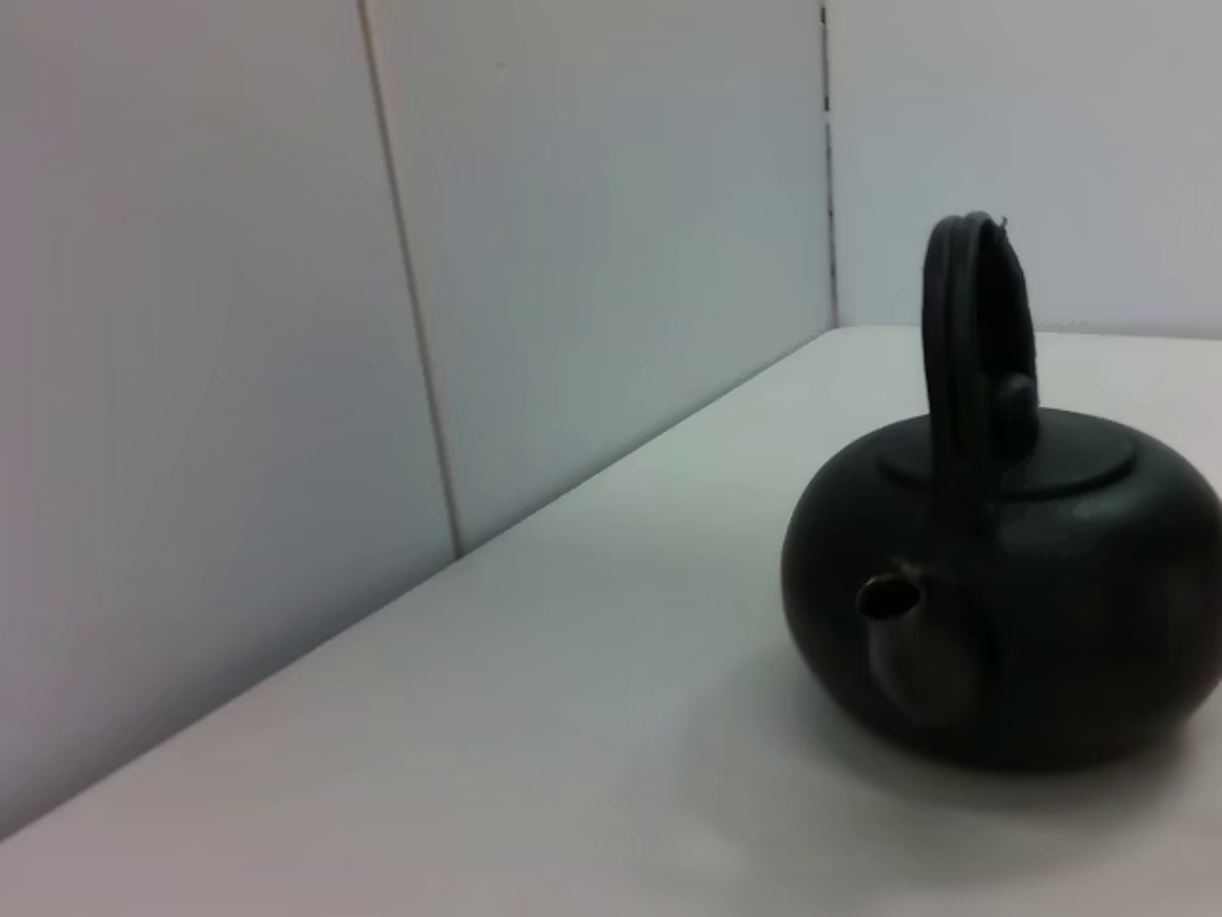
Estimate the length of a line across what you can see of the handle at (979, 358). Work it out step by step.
Actual size ~ 8.2 cm
Opposite edges: (970, 215), (989, 504)
Apparent size = sqrt((989 - 970)**2 + (504 - 215)**2) = 290 px
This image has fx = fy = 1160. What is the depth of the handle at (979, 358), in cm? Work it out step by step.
Distance = focal length * actual size / apparent size = 1160 * 8.2 / 290 = 32.8 cm
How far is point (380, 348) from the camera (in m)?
0.484
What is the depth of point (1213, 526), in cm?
32.4
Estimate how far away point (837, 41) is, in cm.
75.3
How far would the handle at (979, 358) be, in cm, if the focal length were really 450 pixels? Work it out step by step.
Distance = focal length * actual size / apparent size = 450 * 8.2 / 290 = 12.7 cm
